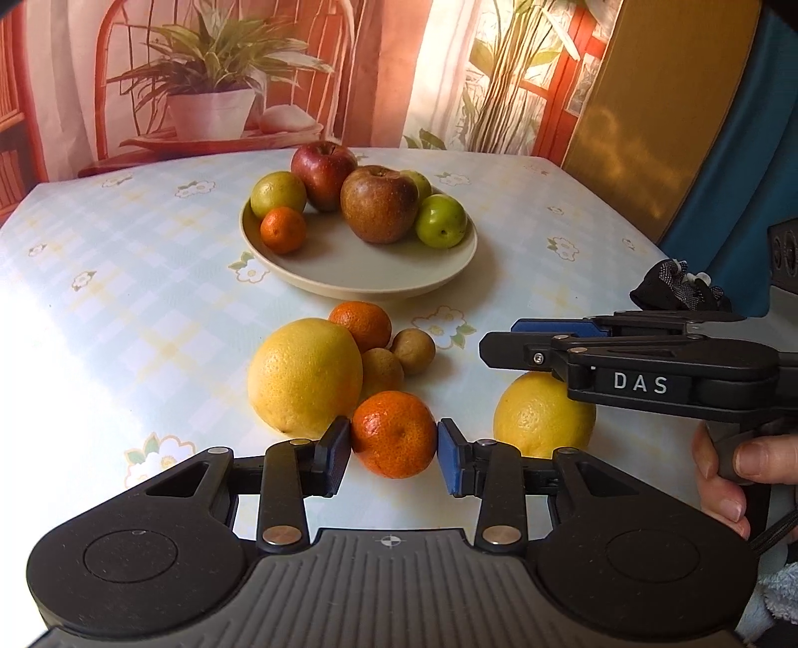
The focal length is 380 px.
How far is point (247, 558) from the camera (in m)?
0.05
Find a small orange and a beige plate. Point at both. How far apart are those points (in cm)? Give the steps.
Small orange: at (394, 430), depth ≈ 14.1 cm
Beige plate: at (339, 266), depth ≈ 28.0 cm
Gap in the image plane ≈ 9.9 cm
Depth gap = 28.0 − 14.1 = 13.9 cm
Straight-line distance = √(gap in the image plane² + depth gap²) = √(9.9² + 13.9²) = 17.1 cm
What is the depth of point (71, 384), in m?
0.17
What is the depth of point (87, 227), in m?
0.28
